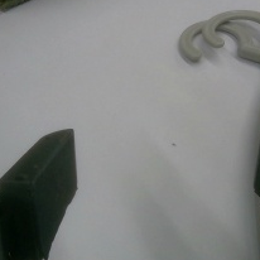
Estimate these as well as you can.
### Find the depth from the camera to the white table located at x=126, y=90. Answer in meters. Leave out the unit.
0.232

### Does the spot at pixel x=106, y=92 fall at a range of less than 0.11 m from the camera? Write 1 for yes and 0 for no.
0

